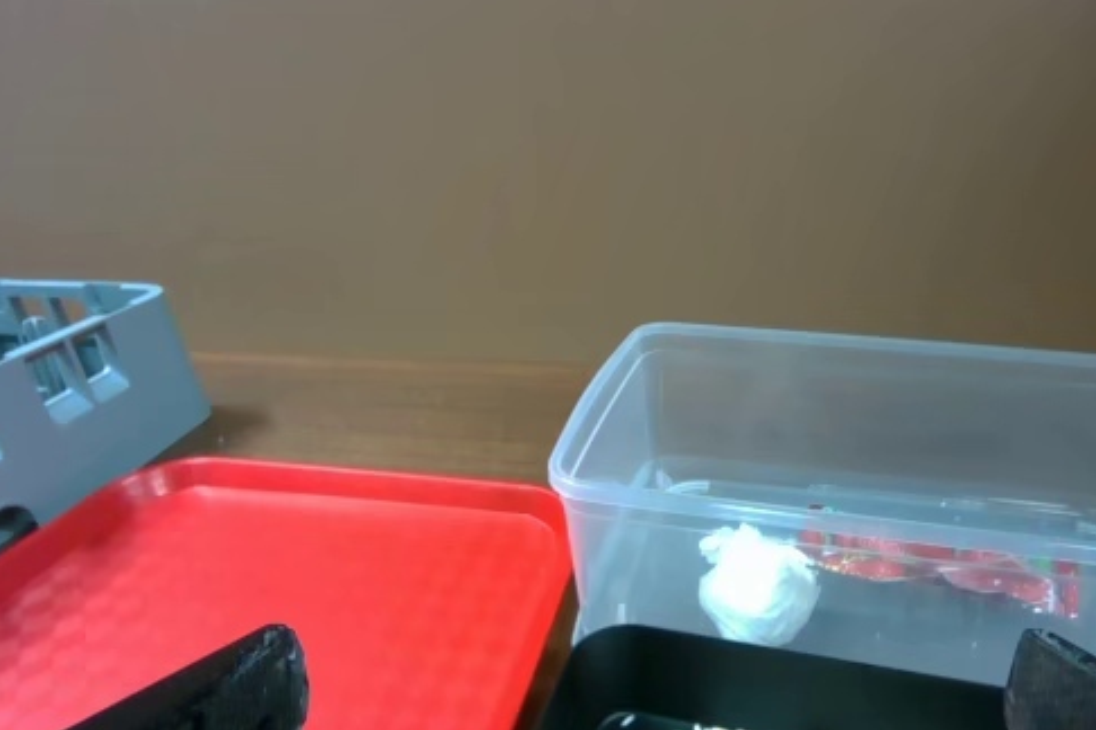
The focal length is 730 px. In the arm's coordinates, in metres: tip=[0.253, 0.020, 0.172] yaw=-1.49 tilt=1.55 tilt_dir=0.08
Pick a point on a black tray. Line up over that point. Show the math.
Black tray: pixel (921, 719)
Spot straight below the gripper: below the picture
Error right in the picture ≈ 0.101 m
Error up in the picture ≈ 0.127 m
Picture right, in the arm's axes = (cos(yaw), sin(yaw)) = (cos(-1.49), sin(-1.49)) = (0.081, -0.997)
Picture up, in the arm's axes = (-sin(yaw), cos(yaw)) = (0.997, 0.081)
Move = error right × picture right + error up × picture up = 0.101 × (0.081, -0.997) + 0.127 × (0.997, 0.081) = (0.135, -0.090) m
New position = tip + move = (0.253, 0.020) + (0.135, -0.090) = (0.388, -0.070) m
Distance to move = √(0.135² + (-0.090)²) = 0.162 m
Lined up already (within 0.02 m)? 0.162 ≥ 0.02, so no
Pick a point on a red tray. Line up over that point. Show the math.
Red tray: pixel (404, 566)
Spot straight below the gripper: below the picture
Error right in the picture ≈ -0.136 m
Error up in the picture ≈ 0.241 m
Picture right, in the arm's axes = (cos(yaw), sin(yaw)) = (cos(-1.49), sin(-1.49)) = (0.081, -0.997)
Picture up, in the arm's axes = (-sin(yaw), cos(yaw)) = (0.997, 0.081)
Move = error right × picture right + error up × picture up = -0.136 × (0.081, -0.997) + 0.241 × (0.997, 0.081) = (0.229, 0.155) m
New position = tip + move = (0.253, 0.020) + (0.229, 0.155) = (0.482, 0.175) m
Distance to move = √(0.229² + 0.155²) = 0.277 m
Lined up already (within 0.02 m)? 0.277 ≥ 0.02, so no
